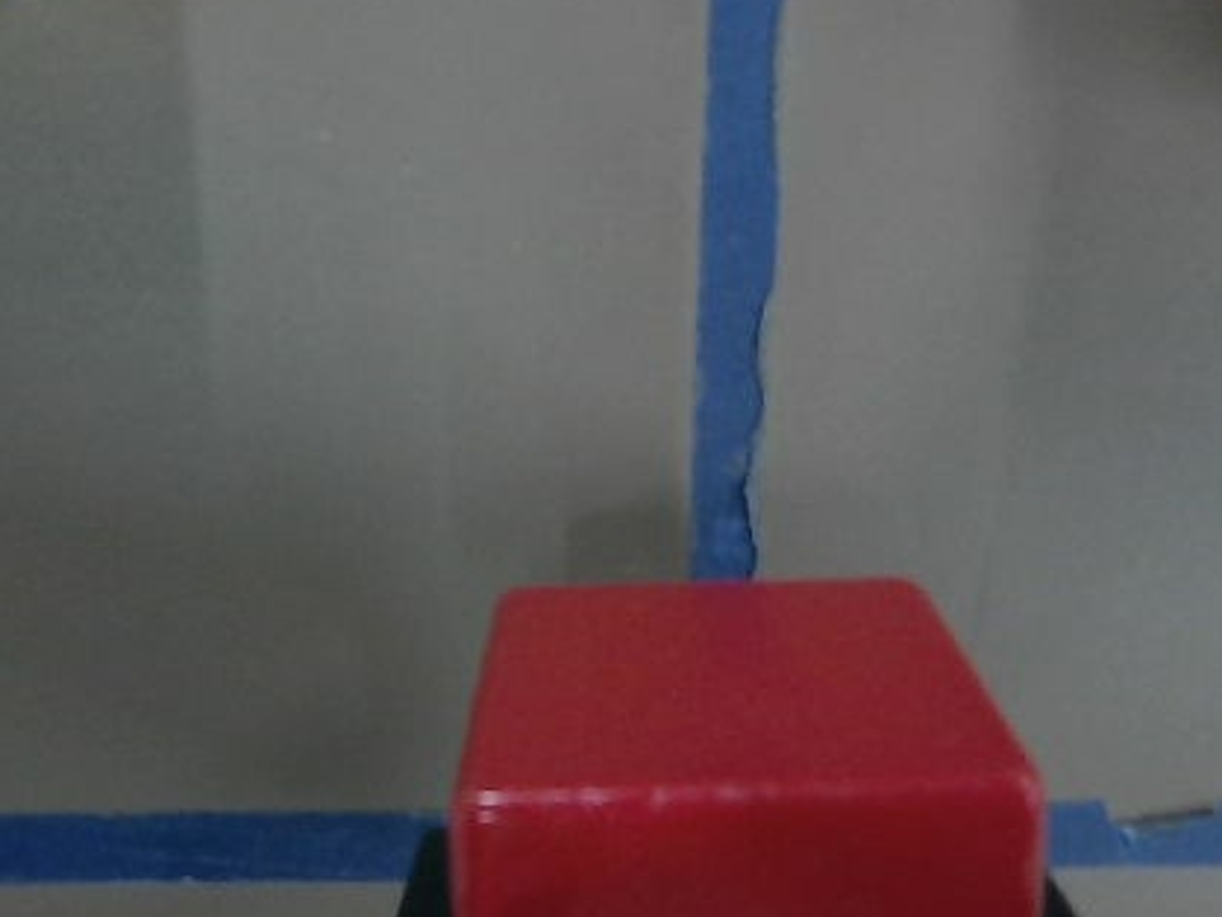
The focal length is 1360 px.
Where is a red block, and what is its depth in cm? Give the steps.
Position in the image: (750, 833)
Endpoints: (453, 846), (1041, 846)
Apparent span = 1041 - 453 = 588 px
Physical span ≈ 5.1 cm
Distance = focal length · physical span / apparent span = 1360 · 5.1 / 588 = 11.8 cm
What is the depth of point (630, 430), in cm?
17.7
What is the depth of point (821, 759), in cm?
12.1
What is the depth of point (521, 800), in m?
0.115
